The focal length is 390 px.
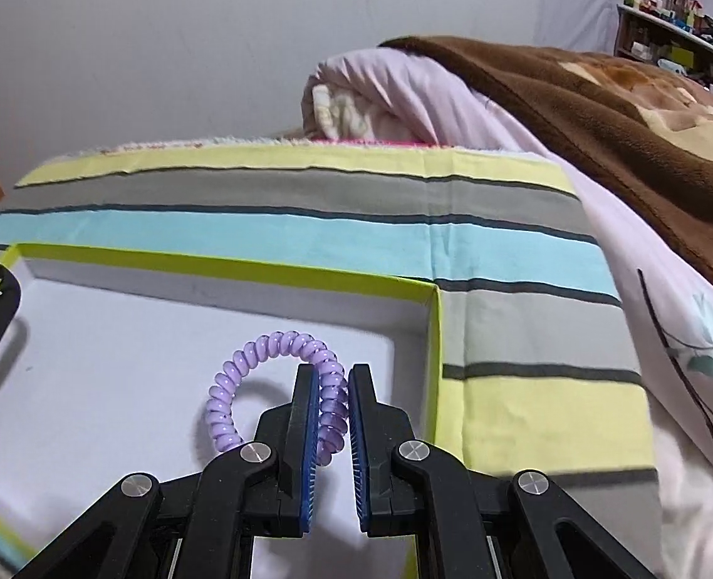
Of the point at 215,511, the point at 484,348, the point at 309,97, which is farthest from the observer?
the point at 309,97

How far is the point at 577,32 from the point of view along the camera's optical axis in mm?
1328

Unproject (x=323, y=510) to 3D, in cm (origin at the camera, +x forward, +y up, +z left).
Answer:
(12.7, -8.3, 1.1)

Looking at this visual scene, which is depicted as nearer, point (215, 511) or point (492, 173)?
point (215, 511)

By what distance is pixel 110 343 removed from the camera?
0.174 metres

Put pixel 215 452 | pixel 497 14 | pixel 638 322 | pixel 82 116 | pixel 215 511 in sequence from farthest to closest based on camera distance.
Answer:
pixel 497 14, pixel 82 116, pixel 638 322, pixel 215 452, pixel 215 511

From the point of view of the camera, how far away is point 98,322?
0.184m

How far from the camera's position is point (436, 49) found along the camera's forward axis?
478mm

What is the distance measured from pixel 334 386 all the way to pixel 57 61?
50.69 inches

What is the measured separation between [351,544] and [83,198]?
340 millimetres

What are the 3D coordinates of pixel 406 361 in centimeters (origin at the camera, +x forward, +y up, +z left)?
(16.8, -3.2, -2.2)

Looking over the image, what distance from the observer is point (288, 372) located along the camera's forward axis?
0.167 m

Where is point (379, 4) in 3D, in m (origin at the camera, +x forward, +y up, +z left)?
(1.021, 0.939, -0.096)

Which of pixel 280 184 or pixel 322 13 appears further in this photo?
pixel 322 13

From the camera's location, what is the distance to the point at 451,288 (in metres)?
0.197

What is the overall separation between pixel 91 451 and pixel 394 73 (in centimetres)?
51.4

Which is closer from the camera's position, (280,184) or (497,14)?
(280,184)

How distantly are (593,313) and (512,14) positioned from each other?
1594 millimetres

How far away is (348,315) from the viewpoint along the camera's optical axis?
0.176 m

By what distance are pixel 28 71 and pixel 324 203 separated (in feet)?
4.025

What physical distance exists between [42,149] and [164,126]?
44.8 cm

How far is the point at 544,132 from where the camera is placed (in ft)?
1.319

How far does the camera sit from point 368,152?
0.965 ft
